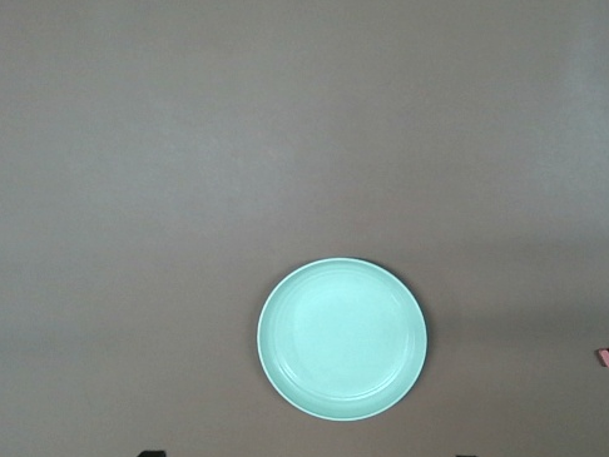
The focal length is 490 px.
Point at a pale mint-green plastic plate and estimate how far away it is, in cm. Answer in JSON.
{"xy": [342, 333], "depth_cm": 59.2}
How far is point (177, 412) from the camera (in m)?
0.628
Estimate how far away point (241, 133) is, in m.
0.557
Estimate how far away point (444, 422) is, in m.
0.612
